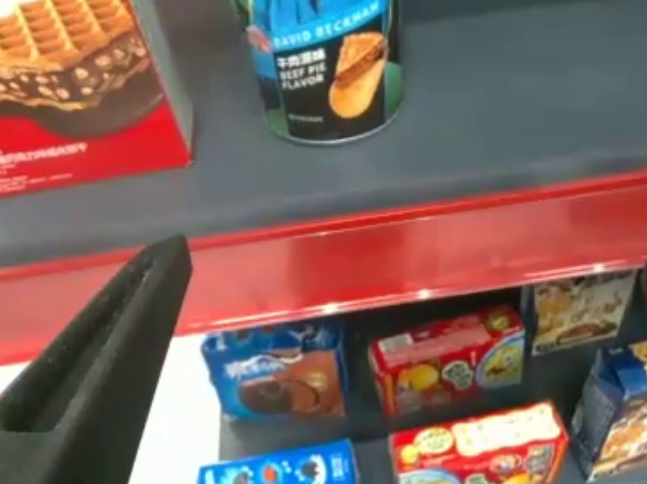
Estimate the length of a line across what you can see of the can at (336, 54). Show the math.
Physical span ~ 5.7 cm
Edges: (251, 54), (399, 54)
Span in pixels = 399 - 251 = 148 px
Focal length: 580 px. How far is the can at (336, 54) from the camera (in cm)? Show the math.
Distance from the camera = focal length * physical span / span in pixels = 580 * 5.7 / 148 = 22.3 cm
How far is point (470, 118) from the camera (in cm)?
25.0
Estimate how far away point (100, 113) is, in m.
0.22
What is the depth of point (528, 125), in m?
0.24
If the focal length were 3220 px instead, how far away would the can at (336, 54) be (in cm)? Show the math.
Distance from the camera = focal length * physical span / span in pixels = 3220 * 5.7 / 148 = 124.0 cm
